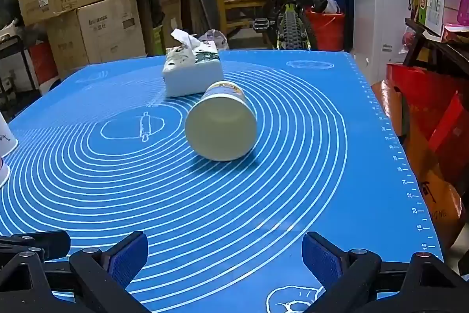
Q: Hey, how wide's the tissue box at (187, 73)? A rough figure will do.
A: 3 inches
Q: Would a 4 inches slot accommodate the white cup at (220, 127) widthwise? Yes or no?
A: yes
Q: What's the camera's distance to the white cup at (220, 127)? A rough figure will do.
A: 11 inches
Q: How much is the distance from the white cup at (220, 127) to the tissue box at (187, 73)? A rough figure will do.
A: 7 inches
